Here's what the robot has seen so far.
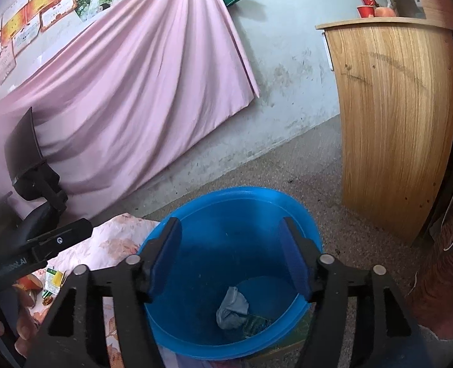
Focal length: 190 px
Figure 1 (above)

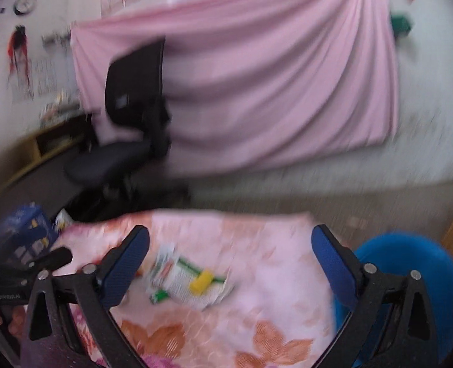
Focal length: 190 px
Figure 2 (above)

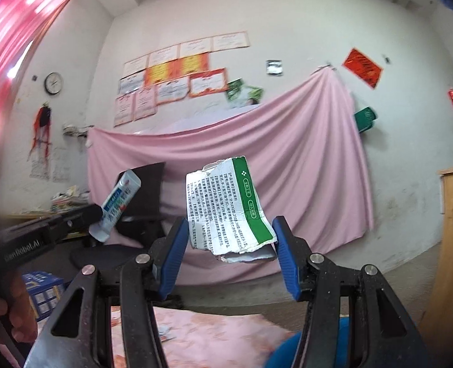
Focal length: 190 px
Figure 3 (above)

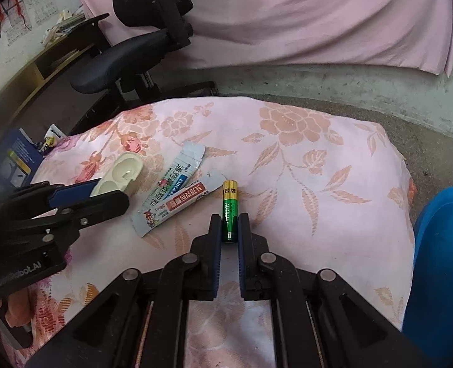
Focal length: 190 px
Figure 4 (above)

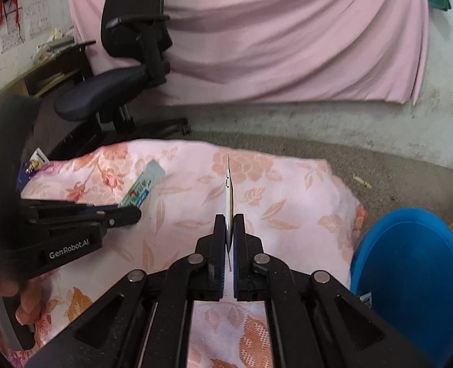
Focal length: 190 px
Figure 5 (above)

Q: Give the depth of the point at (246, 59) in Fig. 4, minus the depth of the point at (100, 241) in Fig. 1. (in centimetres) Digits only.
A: 45.9
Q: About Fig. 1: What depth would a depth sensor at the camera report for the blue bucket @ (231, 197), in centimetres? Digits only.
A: 33.1
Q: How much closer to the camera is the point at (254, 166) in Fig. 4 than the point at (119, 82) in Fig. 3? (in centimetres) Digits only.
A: 119.0
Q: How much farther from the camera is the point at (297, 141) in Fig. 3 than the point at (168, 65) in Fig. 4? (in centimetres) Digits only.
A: 21.2
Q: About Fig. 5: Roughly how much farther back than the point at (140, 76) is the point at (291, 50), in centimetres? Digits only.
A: 11.9
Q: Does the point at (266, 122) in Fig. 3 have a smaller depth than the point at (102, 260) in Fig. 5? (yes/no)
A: no
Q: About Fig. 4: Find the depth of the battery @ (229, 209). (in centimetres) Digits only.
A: 12.3
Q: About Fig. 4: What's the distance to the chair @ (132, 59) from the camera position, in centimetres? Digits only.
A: 39.6
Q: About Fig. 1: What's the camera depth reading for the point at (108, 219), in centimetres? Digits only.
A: 110.3
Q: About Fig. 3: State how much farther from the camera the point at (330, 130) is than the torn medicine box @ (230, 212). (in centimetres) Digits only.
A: 87.6
